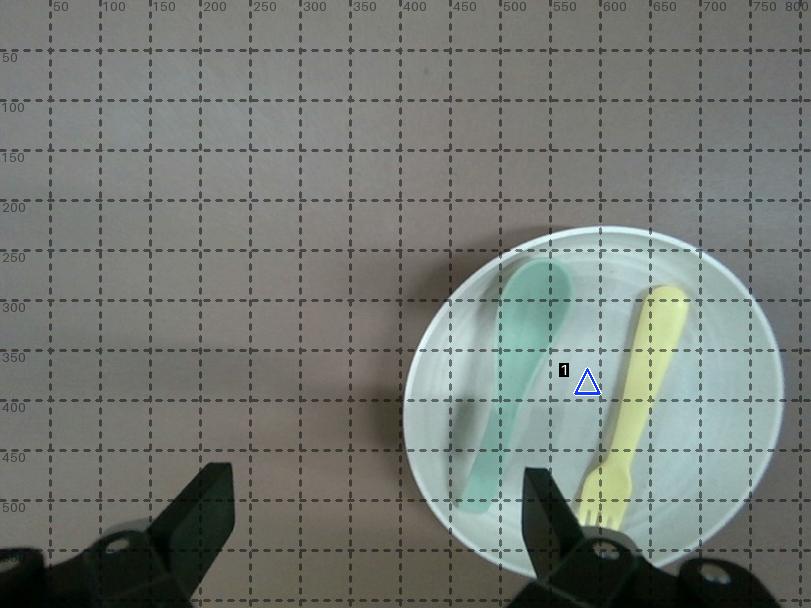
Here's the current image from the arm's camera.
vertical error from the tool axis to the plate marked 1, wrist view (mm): up by 9
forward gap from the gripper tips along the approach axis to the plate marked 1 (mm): 122
